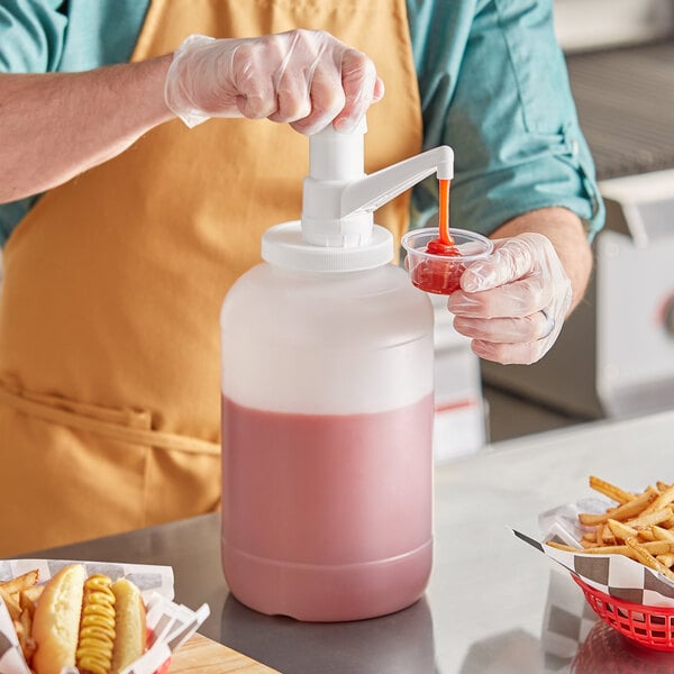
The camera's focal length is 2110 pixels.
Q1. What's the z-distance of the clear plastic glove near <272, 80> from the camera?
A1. 1.528 metres or so.

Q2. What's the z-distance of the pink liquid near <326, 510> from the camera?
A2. 1.530 metres or so.

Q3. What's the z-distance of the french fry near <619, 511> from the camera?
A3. 1.558 metres or so.

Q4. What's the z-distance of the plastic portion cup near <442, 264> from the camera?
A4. 1.507 metres or so.

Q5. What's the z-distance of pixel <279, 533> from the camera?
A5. 1.545 metres or so.

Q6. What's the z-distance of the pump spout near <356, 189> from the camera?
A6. 1.501 metres or so.

